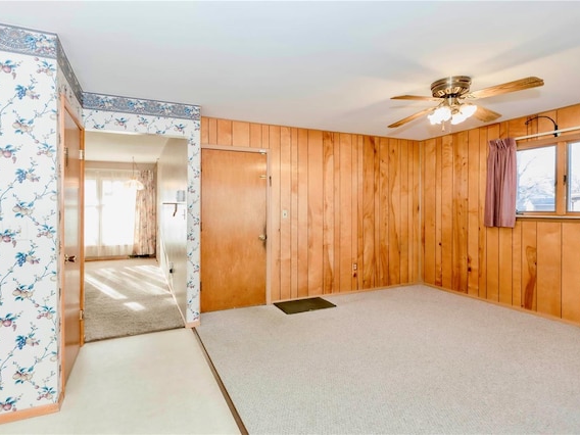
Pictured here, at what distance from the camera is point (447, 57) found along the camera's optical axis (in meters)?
2.40

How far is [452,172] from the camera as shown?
488 centimetres

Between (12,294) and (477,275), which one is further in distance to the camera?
(477,275)

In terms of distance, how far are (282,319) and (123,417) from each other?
1.99 metres

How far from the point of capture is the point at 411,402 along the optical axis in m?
2.14

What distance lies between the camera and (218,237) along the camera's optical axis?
402cm

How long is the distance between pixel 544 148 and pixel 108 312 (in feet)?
18.3

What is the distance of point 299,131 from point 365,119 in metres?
0.92

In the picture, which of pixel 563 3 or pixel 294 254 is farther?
pixel 294 254

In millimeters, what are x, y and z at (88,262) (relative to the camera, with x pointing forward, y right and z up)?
(7504, -4756, -1069)

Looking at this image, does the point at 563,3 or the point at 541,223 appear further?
the point at 541,223

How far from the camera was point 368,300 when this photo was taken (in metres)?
4.49

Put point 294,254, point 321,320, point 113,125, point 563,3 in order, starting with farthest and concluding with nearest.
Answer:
point 294,254 > point 321,320 > point 113,125 > point 563,3

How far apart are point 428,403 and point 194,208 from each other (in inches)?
107

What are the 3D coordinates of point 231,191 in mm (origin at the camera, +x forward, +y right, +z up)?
(4074, -746, 331)

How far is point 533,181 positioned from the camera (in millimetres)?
3968

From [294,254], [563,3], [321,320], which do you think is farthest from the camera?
[294,254]

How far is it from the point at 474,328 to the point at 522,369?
876 mm

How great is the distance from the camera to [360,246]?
16.3 ft

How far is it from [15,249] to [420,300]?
173 inches

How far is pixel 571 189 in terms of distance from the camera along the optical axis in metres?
3.63

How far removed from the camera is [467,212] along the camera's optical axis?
467 cm

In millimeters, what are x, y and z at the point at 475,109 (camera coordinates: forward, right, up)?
(2537, 1435, 836)
